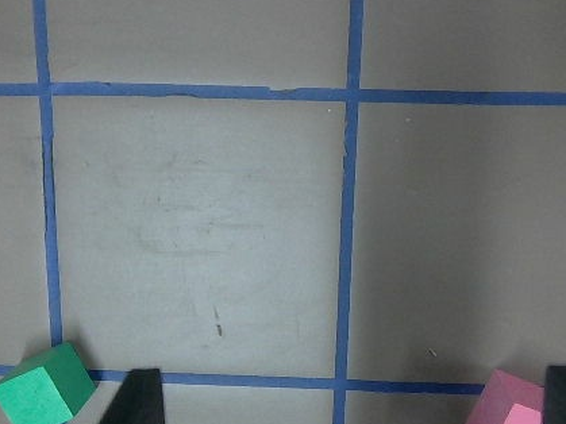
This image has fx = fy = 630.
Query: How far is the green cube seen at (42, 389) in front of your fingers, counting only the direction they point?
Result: It's 30.1 cm.
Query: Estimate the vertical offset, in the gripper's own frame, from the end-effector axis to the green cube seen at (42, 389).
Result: It's 15.4 cm down.
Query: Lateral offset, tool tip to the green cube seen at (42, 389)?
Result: It comes to 22.3 cm left.
